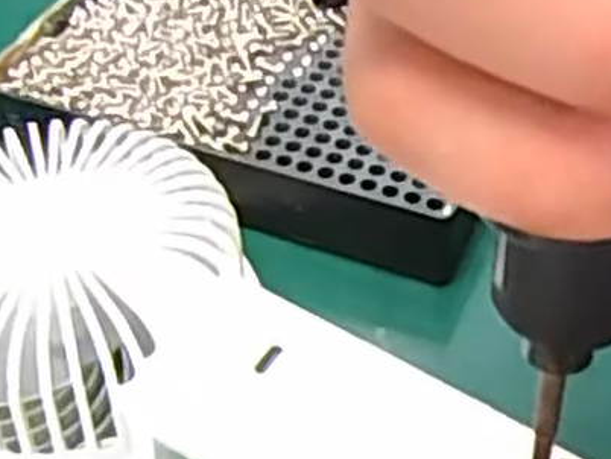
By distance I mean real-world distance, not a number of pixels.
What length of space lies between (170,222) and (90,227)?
0.057 ft

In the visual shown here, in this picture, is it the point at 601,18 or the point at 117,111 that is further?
the point at 117,111

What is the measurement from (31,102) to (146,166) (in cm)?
6.2

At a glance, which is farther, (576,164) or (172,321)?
(172,321)

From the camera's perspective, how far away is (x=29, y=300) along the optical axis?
22.7 cm

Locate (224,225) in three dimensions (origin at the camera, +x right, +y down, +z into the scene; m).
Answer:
(-0.018, -0.001, 0.240)

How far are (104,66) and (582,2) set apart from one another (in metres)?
0.22

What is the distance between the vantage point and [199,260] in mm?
233

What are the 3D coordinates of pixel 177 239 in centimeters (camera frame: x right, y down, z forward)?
(-2.8, 0.2, 23.5)

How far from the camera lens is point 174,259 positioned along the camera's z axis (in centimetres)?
23.2

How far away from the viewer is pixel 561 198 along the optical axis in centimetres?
11.7

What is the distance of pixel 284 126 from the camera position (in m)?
0.30

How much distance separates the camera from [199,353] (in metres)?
0.22

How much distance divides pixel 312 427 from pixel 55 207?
7.5 centimetres

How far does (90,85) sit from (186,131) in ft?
0.10

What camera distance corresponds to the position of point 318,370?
0.22 meters

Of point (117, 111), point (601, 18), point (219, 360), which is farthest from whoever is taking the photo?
point (117, 111)

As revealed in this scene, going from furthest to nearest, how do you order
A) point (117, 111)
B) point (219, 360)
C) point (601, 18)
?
point (117, 111) → point (219, 360) → point (601, 18)

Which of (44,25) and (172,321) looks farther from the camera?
(44,25)

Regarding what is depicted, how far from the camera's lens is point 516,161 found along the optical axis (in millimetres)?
117

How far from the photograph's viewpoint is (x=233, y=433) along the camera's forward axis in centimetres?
21.5

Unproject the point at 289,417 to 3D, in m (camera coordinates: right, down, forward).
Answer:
(-0.003, 0.036, 0.213)
